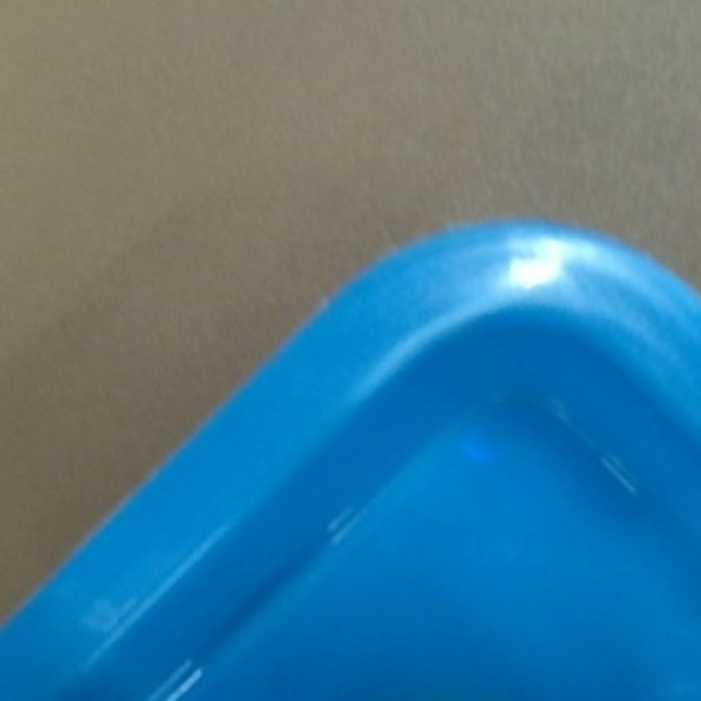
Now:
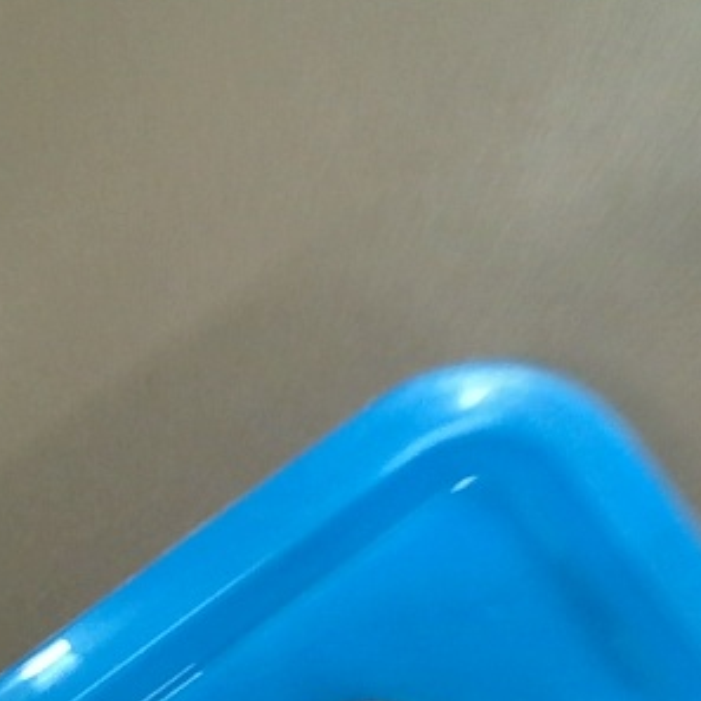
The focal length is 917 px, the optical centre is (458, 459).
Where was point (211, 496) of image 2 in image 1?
[160, 462]
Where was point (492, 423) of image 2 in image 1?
[512, 307]
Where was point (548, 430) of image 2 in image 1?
[587, 302]
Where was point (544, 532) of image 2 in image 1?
[607, 454]
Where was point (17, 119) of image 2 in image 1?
out of view
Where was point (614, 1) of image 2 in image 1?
out of view
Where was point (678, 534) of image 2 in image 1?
out of view
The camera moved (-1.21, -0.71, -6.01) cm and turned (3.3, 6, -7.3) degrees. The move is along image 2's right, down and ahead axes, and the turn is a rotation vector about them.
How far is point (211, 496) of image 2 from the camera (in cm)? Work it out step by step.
In image 1: (160, 462)
Lens distortion: small
Corrected for the turn = (160, 462) rotated by (-3.3, -6, 7.3) degrees = (48, 470)
Disparity in x = 48 − 211 = -163 px
Pixels from centre = 48 − 458 = -410 px
Depth = (focal length × move right − pixels from centre × move ahead) ÷ disparity = (917 × (-1.21) − (-410) × (-6.01)) ÷ (-163) = (-1109.57 − 2464.1) ÷ (-163) = -3573.67 ÷ (-163) = 21.9 cm
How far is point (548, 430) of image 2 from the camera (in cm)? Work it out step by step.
In image 1: (587, 302)
Lens distortion: small
Corrected for the turn = (587, 302) rotated by (-3.3, -6, 7.3) degrees = (505, 368)
Disparity in y = 368 − 430 = -62 px
Pixels from centre = 368 − 459 = -91 px
Depth = (focal length × move down − pixels from centre × move ahead) ÷ disparity = (917 × (-0.71) − (-91) × (-6.01)) ÷ (-62) = (-651.07 − 546.91) ÷ (-62) = -1197.98 ÷ (-62) = 19.3 cm
